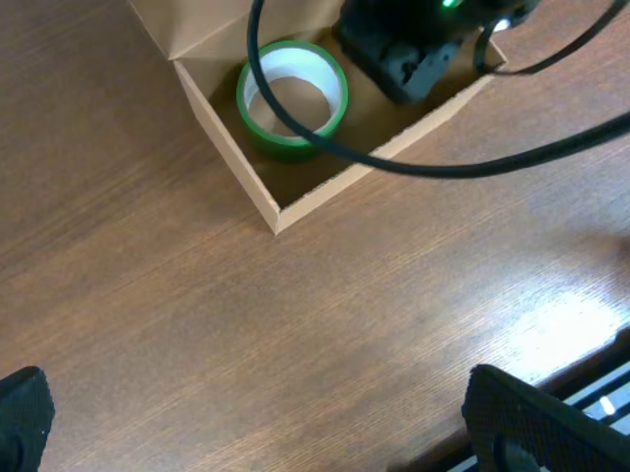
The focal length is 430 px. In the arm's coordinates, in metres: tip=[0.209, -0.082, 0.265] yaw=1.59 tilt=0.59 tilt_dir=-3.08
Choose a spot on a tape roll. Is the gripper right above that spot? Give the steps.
Tape roll: pixel (295, 59)
Going straight down, the gripper lands at: (272, 318)
Offset right in the picture ≈ 0.020 m
Offset up in the picture ≈ 0.226 m
Picture right, in the arm's axes = (cos(yaw), sin(yaw)) = (cos(1.59), sin(1.59)) = (-0.019, 1.000)
Picture up, in the arm's axes = (-sin(yaw), cos(yaw)) = (-1.000, -0.019)
Move = offset right · picture right + offset up · picture up = 0.020 · (-0.019, 1.000) + 0.226 · (-1.000, -0.019) = (-0.226, 0.016) m
Goal = tip + move = (0.209, -0.082) + (-0.226, 0.016) = (-0.017, -0.066) m
Length of the move = √((-0.226)² + 0.016²) = 0.227 m
Lined up (within 0.02 m)? 0.227 ≥ 0.02, so no
